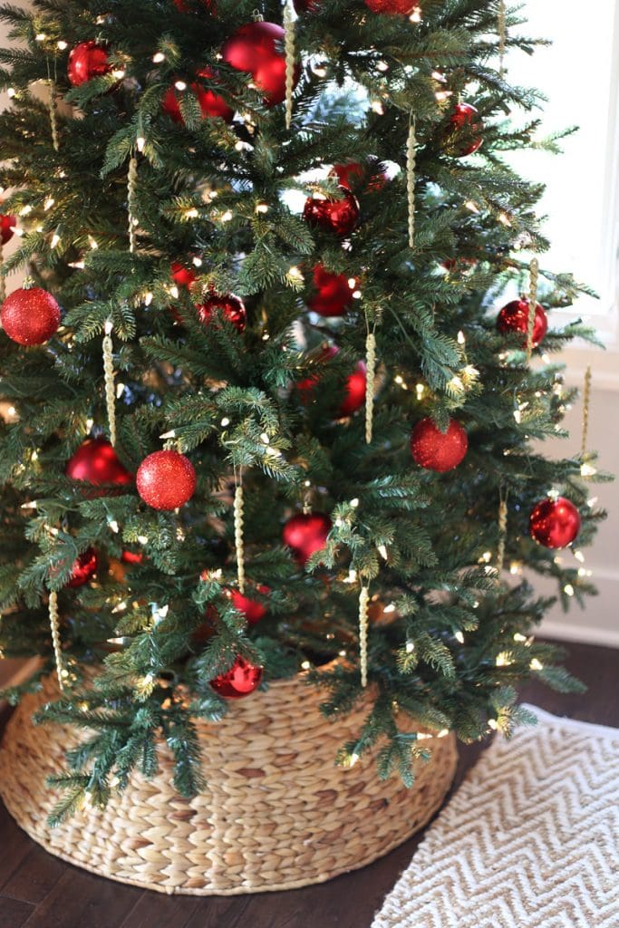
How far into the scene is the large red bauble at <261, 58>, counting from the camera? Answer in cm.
Roughly 186.6 centimeters from the viewpoint.
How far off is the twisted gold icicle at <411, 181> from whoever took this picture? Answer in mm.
Depth: 1905 millimeters.
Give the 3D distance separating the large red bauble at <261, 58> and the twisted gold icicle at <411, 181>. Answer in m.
That's roughly 0.232 meters.
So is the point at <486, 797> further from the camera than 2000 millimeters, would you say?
yes
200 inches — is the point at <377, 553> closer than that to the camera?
yes
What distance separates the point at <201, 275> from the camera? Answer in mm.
The camera is 1924 millimeters from the point at <201, 275>.
